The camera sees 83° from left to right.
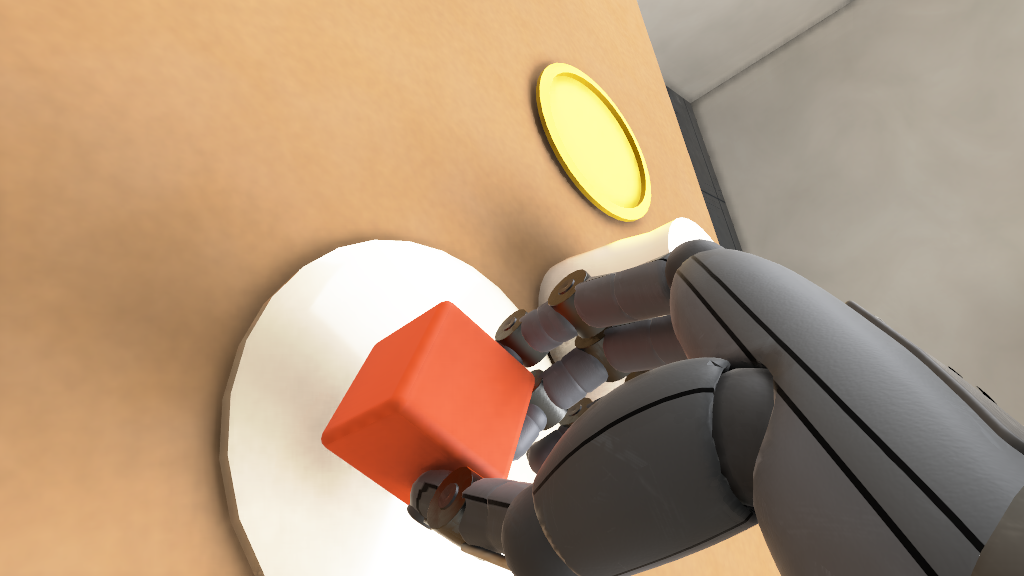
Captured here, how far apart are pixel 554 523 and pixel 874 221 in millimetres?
2765

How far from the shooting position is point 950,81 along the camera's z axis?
2.266 meters

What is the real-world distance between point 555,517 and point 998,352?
104.17 inches

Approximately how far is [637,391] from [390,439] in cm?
7.1

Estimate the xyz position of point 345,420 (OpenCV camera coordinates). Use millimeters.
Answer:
(-40, 32, 138)

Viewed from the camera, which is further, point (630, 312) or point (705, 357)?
point (630, 312)

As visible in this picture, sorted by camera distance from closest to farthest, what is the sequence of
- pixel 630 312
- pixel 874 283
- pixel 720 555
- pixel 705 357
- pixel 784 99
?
pixel 705 357, pixel 630 312, pixel 720 555, pixel 874 283, pixel 784 99

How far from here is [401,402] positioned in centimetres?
12.5

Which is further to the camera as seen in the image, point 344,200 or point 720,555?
point 720,555

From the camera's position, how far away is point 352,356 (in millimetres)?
190

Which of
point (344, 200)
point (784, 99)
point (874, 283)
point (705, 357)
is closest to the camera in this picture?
point (705, 357)

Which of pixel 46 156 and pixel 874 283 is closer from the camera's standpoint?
pixel 46 156

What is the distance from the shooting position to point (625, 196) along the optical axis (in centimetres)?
39.8

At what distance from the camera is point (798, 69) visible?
2.681 m

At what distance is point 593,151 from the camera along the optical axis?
1.274 ft

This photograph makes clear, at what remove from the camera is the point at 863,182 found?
2.437 metres

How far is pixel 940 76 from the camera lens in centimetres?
229.1

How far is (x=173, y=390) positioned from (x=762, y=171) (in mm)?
2944

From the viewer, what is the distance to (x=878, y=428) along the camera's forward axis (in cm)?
6.2

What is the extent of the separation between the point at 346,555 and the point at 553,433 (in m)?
0.068

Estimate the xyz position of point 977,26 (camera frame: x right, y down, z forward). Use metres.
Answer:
(1.796, -1.009, 2.226)

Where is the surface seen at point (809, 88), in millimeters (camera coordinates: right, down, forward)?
(1359, -912, 2636)

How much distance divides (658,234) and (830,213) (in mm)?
2630
